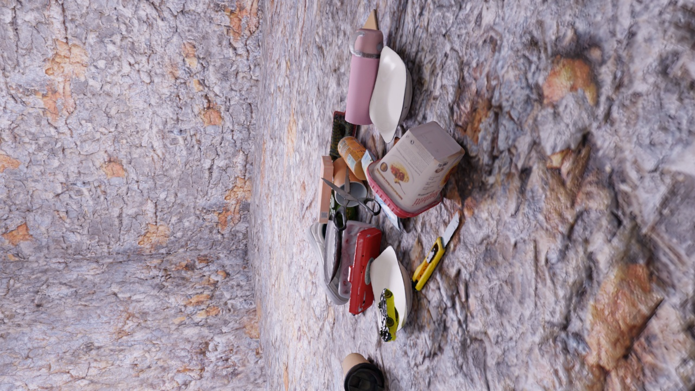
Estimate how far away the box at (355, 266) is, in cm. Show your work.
Edges: (364, 223), (352, 314)
True size across the view ≈ 21.1 cm
Size in the image = √((364 − 352)² + (314 − 223)²) = 92 px
Focal length ≈ 500 px
Depth = focal length × true size ÷ size in the image = 500 × 21.1 ÷ 92 = 114.7 cm
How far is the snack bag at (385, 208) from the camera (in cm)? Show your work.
Edges: (365, 150), (400, 231)
True size across the view ≈ 18.2 cm
Size in the image = √((400 − 365)² + (231 − 150)²) = 88 px
Depth = focal length × true size ÷ size in the image = 500 × 18.2 ÷ 88 = 103.4 cm
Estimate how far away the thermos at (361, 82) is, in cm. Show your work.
Edges: (367, 28), (361, 125)
True size across the view ≈ 20.8 cm
Size in the image = √((367 − 361)² + (125 − 28)²) = 97 px
Depth = focal length × true size ÷ size in the image = 500 × 20.8 ÷ 97 = 107.2 cm
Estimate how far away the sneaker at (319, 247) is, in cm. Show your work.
Edges: (314, 223), (338, 305)
True size across the view ≈ 23.3 cm
Size in the image = √((338 − 314)² + (305 − 223)²) = 85 px
Depth = focal length × true size ÷ size in the image = 500 × 23.3 ÷ 85 = 137.1 cm
